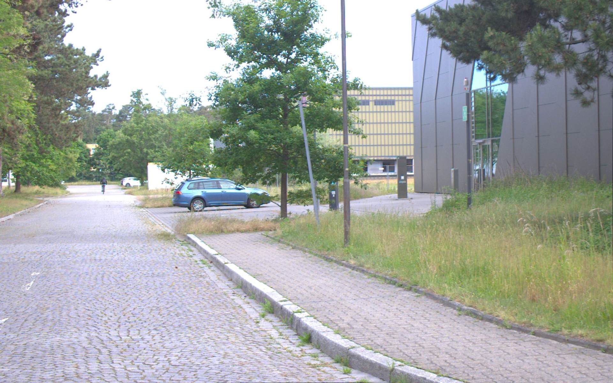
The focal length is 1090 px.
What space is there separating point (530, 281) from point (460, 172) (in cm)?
4085

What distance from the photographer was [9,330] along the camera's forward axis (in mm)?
11176

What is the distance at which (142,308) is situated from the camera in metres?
13.0

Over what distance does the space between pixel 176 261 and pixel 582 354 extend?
509 inches

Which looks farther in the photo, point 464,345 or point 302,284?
point 302,284

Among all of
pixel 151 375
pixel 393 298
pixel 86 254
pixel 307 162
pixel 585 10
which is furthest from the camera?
pixel 307 162

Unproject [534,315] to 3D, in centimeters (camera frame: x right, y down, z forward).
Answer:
(221, 122, 1054)

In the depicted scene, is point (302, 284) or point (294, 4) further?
point (294, 4)

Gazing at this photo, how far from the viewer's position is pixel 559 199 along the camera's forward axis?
32.8m

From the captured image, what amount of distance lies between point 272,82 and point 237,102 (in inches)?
45.4

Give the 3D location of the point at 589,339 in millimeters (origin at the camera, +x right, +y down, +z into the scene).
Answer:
(2363, 1250, 9072)

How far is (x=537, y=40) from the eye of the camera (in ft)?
69.5

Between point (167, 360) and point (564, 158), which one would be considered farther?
point (564, 158)

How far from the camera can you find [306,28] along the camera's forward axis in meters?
29.2

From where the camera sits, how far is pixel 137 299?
45.9ft

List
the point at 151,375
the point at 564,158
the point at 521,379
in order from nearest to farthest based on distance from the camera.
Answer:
the point at 521,379 → the point at 151,375 → the point at 564,158

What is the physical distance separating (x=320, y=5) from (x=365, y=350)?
2077 centimetres

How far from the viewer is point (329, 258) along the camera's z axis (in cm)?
1864

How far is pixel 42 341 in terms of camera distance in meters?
10.4

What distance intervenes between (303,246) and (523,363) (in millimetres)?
12717

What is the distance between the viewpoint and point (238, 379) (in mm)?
8633

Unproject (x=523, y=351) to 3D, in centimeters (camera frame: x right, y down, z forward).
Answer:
(183, 135, 911)

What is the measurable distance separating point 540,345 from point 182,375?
3081mm
